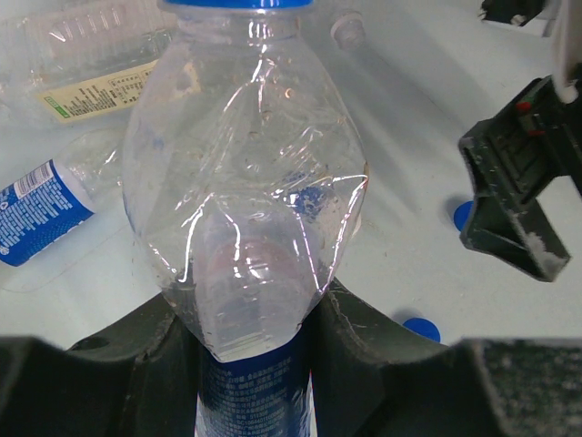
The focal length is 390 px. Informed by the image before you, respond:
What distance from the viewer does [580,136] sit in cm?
20.4

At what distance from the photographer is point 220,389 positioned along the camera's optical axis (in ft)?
0.33

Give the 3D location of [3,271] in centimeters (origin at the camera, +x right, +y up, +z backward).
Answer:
(-26.0, -4.8, -33.3)

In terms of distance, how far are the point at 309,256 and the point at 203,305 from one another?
0.03 metres

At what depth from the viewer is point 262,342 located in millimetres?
93

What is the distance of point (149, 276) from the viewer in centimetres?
33.7

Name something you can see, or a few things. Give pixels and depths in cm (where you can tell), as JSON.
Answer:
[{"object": "blue-label bottle", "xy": [27, 214], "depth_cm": 29.3}, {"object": "held bottle", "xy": [241, 174]}, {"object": "pale-label bottle", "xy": [73, 64], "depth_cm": 31.4}]

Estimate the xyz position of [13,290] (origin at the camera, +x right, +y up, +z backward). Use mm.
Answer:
(-248, -64, -330)

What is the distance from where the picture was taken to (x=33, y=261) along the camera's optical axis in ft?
1.10

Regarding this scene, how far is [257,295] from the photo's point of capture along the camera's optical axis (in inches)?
3.42

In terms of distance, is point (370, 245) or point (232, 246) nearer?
point (232, 246)

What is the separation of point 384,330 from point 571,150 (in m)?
0.18

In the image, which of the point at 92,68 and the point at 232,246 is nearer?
the point at 232,246

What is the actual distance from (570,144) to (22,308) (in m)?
0.41

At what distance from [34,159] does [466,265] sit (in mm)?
414

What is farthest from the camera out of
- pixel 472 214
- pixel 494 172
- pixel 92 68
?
pixel 92 68

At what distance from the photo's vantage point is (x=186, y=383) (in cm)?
9.1

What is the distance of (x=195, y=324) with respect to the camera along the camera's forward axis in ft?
0.29
